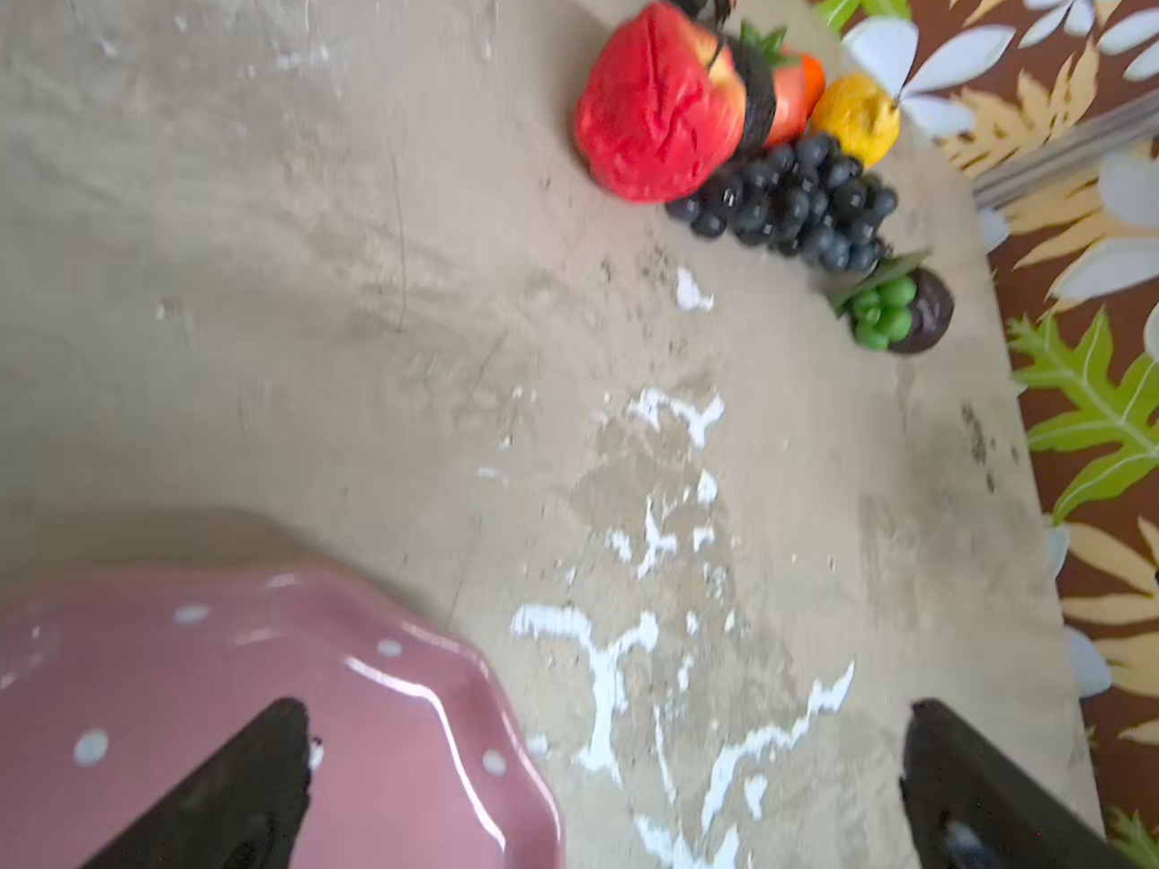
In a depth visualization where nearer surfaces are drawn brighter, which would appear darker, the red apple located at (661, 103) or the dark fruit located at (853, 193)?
The dark fruit.

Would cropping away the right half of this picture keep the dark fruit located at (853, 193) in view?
No.

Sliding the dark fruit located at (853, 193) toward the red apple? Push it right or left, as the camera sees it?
Left.

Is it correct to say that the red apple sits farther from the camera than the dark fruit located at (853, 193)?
No.

